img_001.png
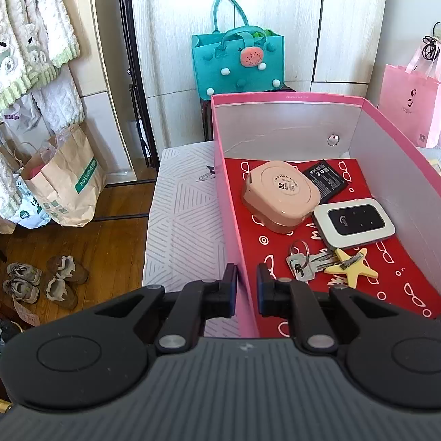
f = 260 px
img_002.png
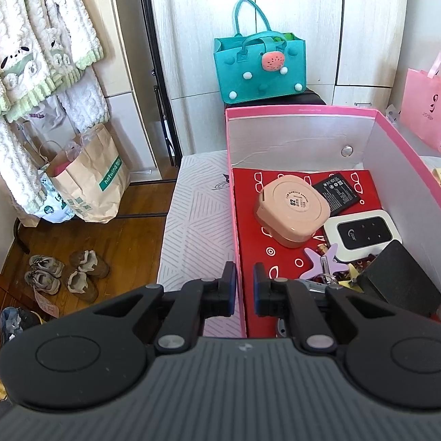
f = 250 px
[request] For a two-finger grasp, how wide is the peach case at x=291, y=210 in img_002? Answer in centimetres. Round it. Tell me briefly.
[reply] 7 centimetres
